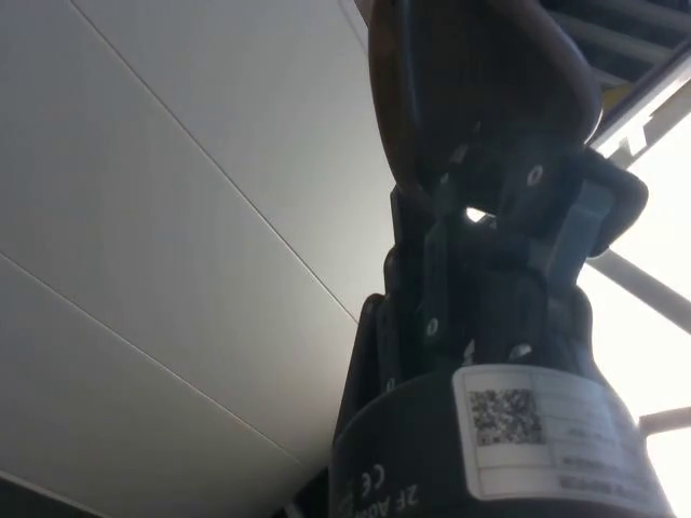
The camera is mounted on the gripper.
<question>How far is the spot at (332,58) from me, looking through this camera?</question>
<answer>Close to 124.6 cm.</answer>
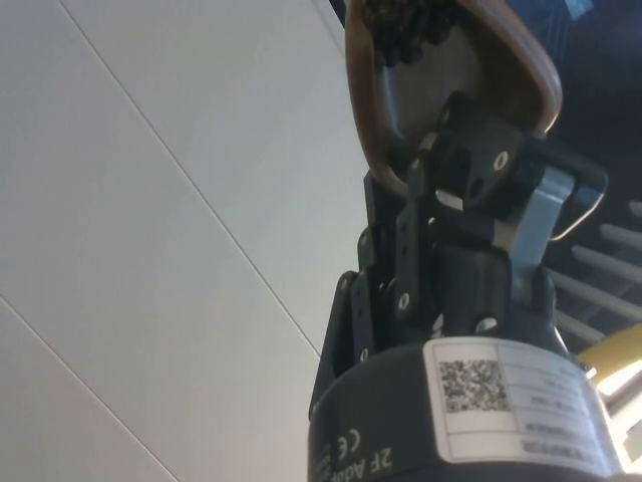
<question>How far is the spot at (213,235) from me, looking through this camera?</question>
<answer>Close to 118.2 cm.</answer>
